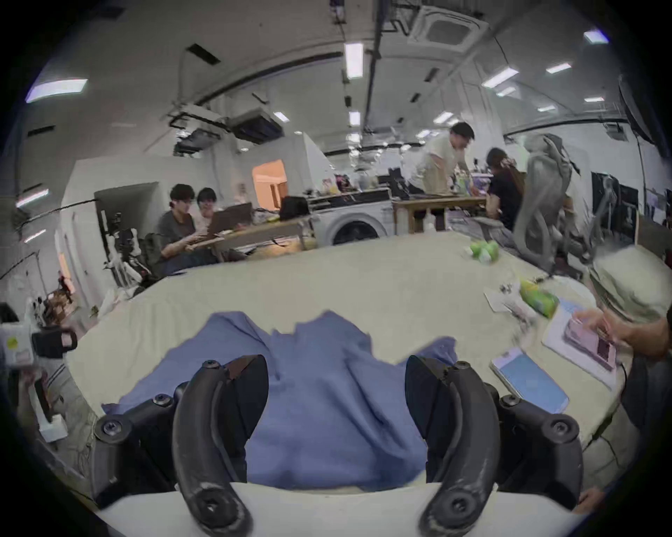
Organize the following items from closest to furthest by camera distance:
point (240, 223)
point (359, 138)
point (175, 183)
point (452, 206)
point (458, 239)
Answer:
point (458, 239), point (452, 206), point (240, 223), point (175, 183), point (359, 138)

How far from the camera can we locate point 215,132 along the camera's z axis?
4428mm

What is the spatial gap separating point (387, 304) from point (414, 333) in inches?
4.82

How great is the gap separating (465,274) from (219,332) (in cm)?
71.5

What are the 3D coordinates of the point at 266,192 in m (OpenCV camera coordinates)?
(-2.337, -2.549, 6.106)

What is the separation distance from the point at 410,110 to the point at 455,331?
9710 mm

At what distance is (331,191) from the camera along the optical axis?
1477 mm

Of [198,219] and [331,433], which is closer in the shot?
[331,433]

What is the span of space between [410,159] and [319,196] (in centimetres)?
803.6

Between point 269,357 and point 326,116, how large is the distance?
8.790 m

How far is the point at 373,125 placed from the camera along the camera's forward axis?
22.242ft

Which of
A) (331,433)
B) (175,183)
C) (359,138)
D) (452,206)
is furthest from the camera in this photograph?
(359,138)

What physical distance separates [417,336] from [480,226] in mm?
1081

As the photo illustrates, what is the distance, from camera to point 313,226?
142.3cm

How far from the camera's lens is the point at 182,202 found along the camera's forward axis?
1.284 m

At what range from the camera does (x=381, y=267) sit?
700 mm

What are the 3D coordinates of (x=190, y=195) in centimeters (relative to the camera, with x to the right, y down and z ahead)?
(-125.0, -63.2, 134.6)

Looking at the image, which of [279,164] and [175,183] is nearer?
[175,183]

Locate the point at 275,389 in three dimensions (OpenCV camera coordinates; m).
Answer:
(-0.097, 0.194, 0.274)

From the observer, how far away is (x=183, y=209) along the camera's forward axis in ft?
4.308

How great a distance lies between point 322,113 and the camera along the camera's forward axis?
251.80 inches

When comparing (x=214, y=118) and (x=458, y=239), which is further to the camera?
(x=214, y=118)

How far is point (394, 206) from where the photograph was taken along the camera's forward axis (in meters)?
1.343
